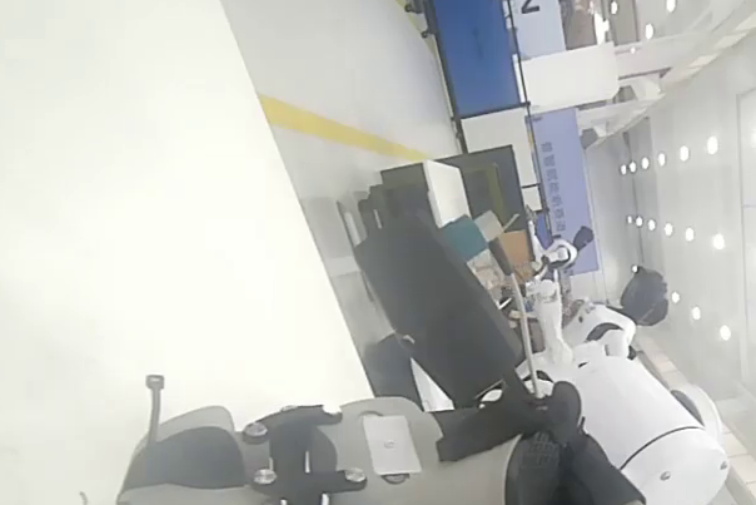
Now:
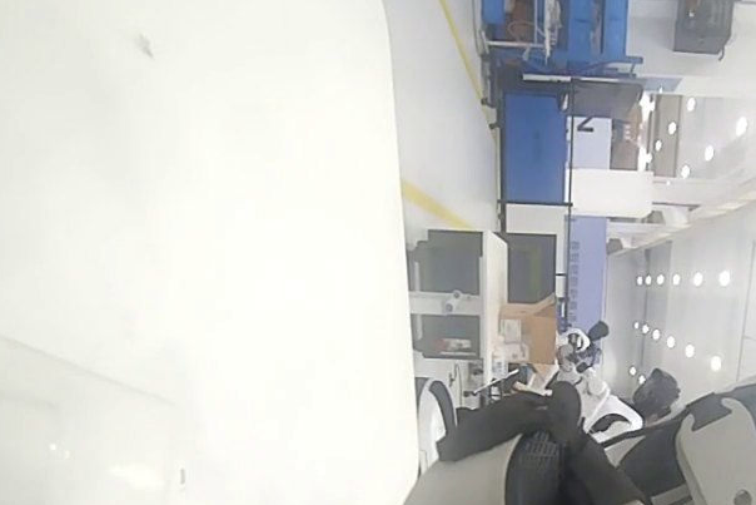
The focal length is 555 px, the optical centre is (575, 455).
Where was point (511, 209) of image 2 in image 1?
[467, 125]
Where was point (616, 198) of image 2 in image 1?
[578, 83]
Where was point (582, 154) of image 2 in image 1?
[531, 41]
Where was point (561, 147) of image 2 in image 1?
[503, 39]
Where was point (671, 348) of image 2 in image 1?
[670, 236]
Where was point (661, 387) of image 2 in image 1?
[648, 286]
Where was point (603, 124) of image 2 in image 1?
out of view
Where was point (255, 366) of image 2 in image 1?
[142, 380]
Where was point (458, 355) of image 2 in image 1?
hidden
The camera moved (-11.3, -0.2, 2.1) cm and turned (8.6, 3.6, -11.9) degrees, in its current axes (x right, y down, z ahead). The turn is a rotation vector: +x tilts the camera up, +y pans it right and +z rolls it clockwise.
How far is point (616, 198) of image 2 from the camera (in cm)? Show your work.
Match in image 1: (578, 83)
Lens distortion: small
Without the rotation = (578, 83) rotated by (-8.6, -3.6, 11.9) degrees = (607, 198)
Disparity in x = 607 - 616 = -9 px, too small to triangulate
Estimated depth ~ 634.3 cm
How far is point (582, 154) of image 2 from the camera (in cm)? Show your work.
Match in image 1: (531, 41)
Lens distortion: small
Without the rotation = (531, 41) rotated by (-8.6, -3.6, 11.9) degrees = (572, 154)
Disparity in x = 572 - 582 = -10 px
Pixels from centre = 572 - 575 = -3 px
Depth = (focal length * move right - pixels from centre * move ahead) / disparity = (555 * (-11.3) - (-3) * 2.1) / (-10) = (-6271.5 - (-6.3)) / (-10) = -6265.2 / (-10) = 626.5 cm
